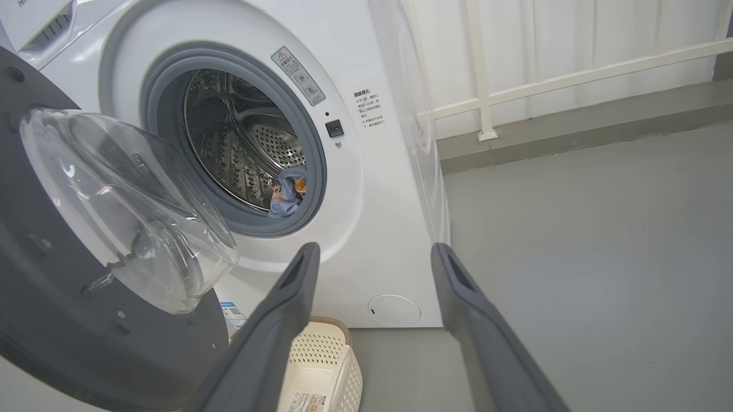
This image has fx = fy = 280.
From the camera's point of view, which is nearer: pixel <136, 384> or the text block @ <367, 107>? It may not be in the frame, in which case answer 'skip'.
pixel <136, 384>
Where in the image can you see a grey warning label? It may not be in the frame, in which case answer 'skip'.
<297, 74>
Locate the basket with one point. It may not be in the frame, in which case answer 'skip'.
<326, 354>
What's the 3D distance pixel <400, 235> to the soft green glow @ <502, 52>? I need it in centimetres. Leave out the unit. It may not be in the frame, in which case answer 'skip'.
skip
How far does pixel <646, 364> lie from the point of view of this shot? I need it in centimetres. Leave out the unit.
37.1
